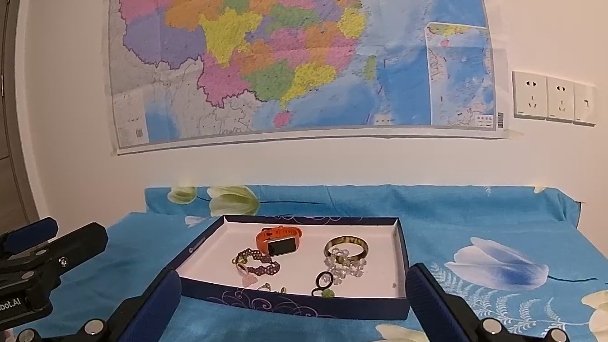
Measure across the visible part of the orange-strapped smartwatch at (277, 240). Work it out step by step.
True size: about 6.4 cm
Endpoints: (256, 243), (299, 238)
Size in pixels = sqrt((299 - 256)^2 + (243 - 238)^2) = 43 px
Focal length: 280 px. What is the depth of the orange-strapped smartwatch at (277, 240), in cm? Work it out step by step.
Depth = focal length * true size / size in pixels = 280 * 6.4 / 43 = 41.7 cm
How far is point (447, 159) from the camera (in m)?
0.452
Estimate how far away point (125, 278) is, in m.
0.349
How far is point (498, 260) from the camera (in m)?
0.296
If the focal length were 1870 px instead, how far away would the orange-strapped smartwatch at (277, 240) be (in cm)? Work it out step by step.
Depth = focal length * true size / size in pixels = 1870 * 6.4 / 43 = 278.3 cm
